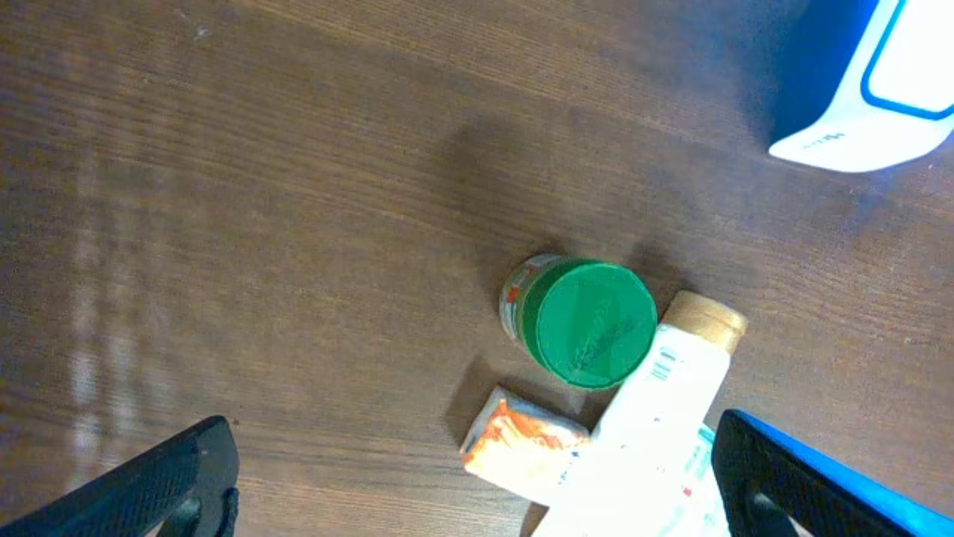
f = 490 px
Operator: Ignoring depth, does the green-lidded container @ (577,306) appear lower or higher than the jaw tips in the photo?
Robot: Higher.
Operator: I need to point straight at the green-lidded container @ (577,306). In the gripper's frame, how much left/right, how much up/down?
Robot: 5.0 centimeters right, then 5.1 centimeters down.
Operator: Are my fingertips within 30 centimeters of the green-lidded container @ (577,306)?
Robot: Yes.
